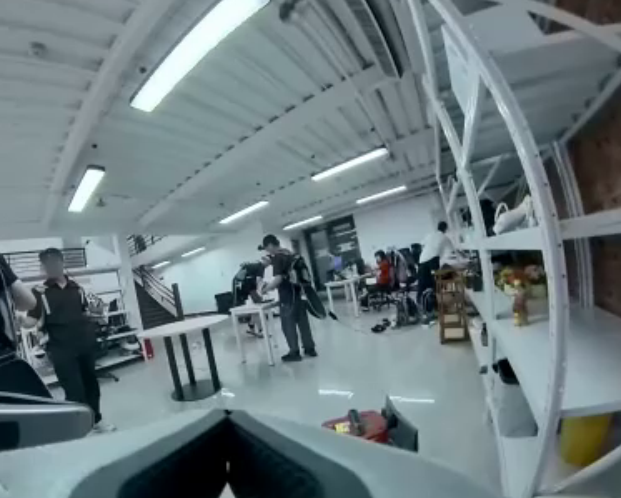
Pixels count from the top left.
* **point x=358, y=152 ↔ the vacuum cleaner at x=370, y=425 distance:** 440 centimetres
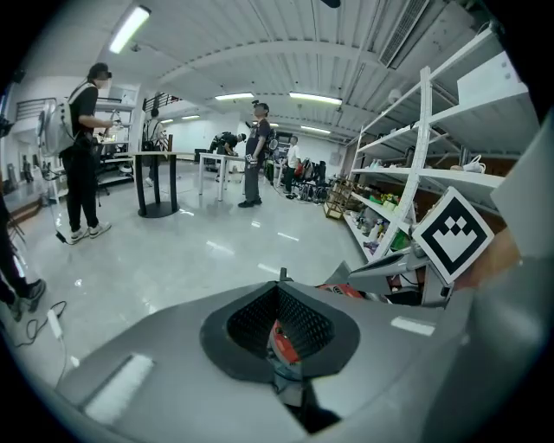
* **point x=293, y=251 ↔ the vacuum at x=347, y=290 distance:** 89 centimetres
